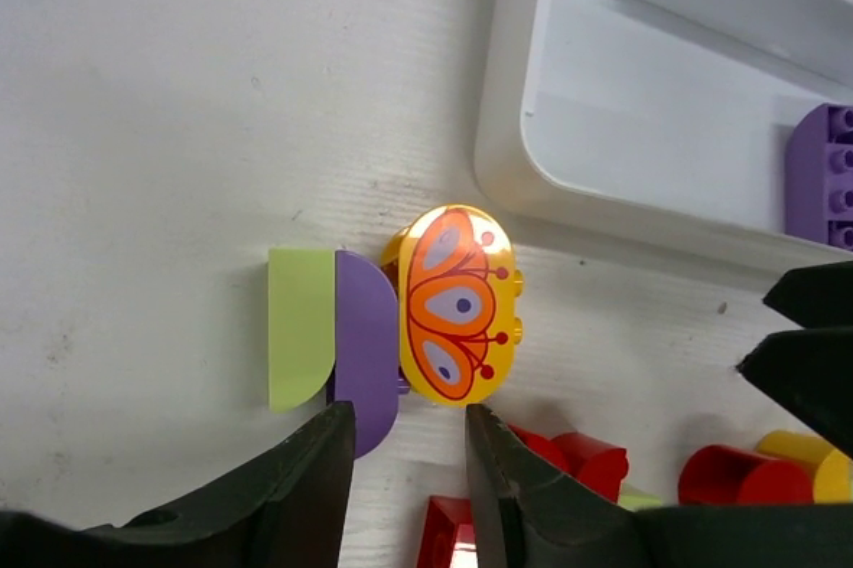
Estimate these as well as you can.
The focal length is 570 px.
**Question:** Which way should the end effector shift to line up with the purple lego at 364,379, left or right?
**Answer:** Left.

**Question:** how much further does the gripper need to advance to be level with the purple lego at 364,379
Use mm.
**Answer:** 18mm.

